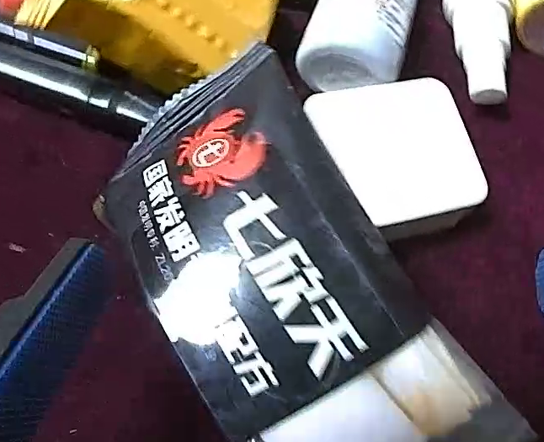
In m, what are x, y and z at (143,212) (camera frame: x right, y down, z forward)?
(-0.033, -0.001, 0.132)

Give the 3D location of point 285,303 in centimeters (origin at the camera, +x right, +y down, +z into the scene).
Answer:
(0.3, 1.8, 10.9)

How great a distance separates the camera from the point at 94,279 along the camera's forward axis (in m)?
0.109

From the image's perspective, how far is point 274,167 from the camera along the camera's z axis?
0.396 ft

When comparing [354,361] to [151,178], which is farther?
[151,178]

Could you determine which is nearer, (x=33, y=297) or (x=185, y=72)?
(x=33, y=297)

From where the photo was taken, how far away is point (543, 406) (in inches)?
5.72

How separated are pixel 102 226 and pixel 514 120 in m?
0.153

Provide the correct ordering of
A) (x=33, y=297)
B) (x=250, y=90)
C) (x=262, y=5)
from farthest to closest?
(x=262, y=5), (x=250, y=90), (x=33, y=297)

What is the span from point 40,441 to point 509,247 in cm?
16.1

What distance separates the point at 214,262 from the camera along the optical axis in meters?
0.119

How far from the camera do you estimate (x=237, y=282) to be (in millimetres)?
115

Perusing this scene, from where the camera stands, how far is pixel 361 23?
15.3 centimetres

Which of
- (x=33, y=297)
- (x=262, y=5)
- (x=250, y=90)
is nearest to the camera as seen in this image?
(x=33, y=297)

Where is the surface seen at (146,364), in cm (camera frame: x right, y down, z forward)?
(-3.6, 4.3, 14.5)

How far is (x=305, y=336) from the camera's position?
0.106m

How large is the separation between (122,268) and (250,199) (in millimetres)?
57

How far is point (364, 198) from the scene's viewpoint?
143 mm

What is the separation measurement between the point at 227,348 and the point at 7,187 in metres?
0.099

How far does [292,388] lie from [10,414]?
0.055 m

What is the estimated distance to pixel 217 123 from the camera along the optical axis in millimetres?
132

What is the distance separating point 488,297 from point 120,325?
4.48 inches

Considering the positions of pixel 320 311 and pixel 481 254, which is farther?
pixel 481 254
